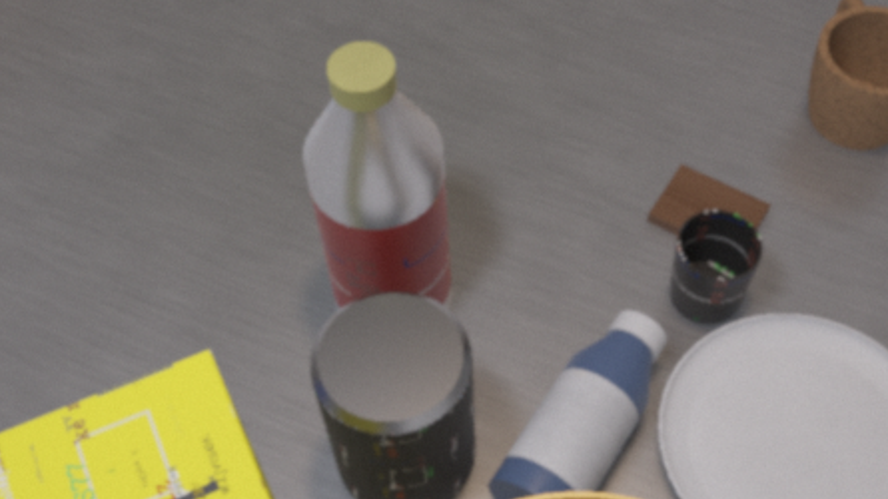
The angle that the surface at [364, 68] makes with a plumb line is 90°.
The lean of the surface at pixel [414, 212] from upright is 0°.
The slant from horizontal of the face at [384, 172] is 61°.
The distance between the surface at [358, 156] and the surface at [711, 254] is 24 centimeters.
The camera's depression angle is 56°.
